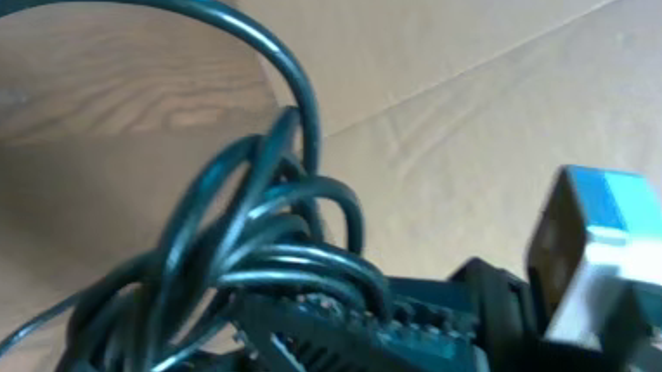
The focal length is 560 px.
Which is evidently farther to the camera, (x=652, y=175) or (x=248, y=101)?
(x=248, y=101)

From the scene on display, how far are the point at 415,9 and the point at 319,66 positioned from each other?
16.6 centimetres

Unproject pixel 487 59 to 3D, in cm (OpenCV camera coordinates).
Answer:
(21.6, -17.5, 82.5)

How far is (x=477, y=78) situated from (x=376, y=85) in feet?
0.480

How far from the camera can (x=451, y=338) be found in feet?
0.587

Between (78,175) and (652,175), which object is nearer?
(78,175)

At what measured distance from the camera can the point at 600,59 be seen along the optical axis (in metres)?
0.775

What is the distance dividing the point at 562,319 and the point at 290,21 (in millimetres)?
823

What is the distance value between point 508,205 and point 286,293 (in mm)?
715

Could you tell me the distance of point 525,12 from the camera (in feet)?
2.622

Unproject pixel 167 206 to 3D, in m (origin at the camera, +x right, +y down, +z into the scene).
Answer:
(-0.186, 0.023, 0.621)

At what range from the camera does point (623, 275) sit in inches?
6.01

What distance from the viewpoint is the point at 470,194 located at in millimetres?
856

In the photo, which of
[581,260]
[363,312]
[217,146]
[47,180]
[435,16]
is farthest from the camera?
[435,16]

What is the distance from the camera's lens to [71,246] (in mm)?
494

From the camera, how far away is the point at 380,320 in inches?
7.00

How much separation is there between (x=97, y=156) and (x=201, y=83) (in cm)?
24.5

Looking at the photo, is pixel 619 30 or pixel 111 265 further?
pixel 619 30

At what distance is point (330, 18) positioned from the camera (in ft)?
2.940

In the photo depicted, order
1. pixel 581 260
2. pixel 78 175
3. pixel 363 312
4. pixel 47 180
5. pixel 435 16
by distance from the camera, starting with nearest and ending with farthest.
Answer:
1. pixel 581 260
2. pixel 363 312
3. pixel 47 180
4. pixel 78 175
5. pixel 435 16

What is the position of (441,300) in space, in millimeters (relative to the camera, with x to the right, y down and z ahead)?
(37, 39, 194)

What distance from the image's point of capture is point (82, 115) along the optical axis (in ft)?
1.847

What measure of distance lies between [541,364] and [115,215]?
470 mm
